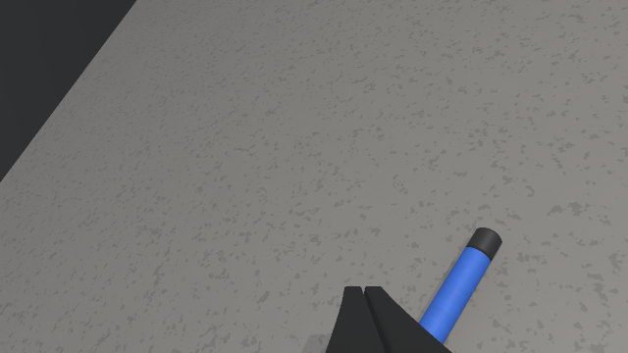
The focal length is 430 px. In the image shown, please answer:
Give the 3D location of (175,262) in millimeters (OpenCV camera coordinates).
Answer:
(-70, 43, 217)

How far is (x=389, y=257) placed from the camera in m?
0.17

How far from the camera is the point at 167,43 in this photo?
1.414 feet

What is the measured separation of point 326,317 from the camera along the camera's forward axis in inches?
6.45

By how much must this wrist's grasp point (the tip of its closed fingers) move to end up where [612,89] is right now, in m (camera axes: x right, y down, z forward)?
(0.113, -0.073, 0.062)

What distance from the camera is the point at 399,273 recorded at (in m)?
0.16

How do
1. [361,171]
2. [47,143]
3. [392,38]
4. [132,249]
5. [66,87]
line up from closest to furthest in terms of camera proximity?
[361,171] < [132,249] < [392,38] < [47,143] < [66,87]

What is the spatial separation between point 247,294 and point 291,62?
17.9 cm

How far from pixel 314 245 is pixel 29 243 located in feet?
0.69

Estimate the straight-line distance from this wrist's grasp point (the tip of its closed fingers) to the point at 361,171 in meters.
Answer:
0.10

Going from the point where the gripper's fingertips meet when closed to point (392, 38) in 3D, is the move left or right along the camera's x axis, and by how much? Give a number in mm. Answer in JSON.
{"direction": "right", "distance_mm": 36}

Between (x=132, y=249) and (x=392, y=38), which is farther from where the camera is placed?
(x=392, y=38)

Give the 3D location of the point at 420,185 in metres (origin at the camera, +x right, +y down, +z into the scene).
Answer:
(0.047, 0.004, 0.187)

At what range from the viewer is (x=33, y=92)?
60.2 centimetres

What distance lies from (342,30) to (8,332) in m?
0.28

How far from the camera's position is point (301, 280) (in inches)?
7.05

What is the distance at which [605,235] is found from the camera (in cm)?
14.3

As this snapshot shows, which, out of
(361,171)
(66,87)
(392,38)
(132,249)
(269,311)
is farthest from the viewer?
(66,87)

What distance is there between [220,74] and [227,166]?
0.378 ft

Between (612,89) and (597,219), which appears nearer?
(597,219)

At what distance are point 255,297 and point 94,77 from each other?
0.37 m

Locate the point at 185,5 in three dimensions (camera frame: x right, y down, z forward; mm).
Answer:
(-147, -196, 490)

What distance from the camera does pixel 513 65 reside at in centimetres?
21.4

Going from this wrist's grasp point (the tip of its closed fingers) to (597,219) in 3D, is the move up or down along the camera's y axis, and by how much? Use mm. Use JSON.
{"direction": "up", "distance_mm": 22}

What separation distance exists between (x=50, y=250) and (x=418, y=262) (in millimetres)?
231

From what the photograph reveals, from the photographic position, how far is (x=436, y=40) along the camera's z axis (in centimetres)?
25.4
